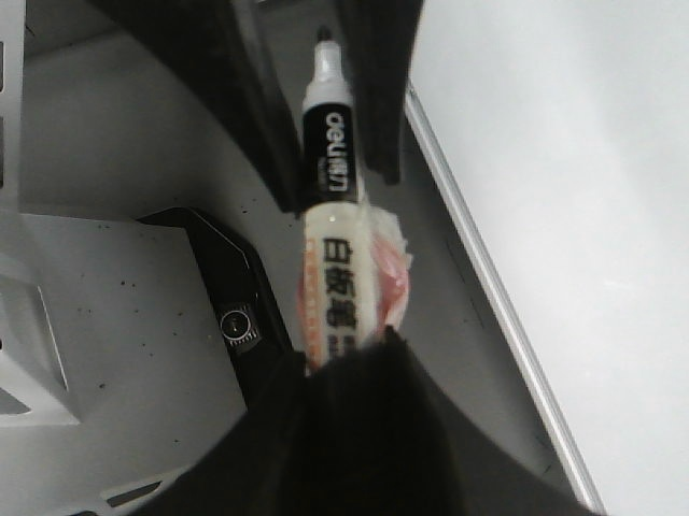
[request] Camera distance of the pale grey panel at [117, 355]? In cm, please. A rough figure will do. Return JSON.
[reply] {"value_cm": 55}
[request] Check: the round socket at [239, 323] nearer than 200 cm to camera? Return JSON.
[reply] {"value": true}
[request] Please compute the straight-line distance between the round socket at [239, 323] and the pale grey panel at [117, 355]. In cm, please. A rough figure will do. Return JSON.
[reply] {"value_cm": 31}
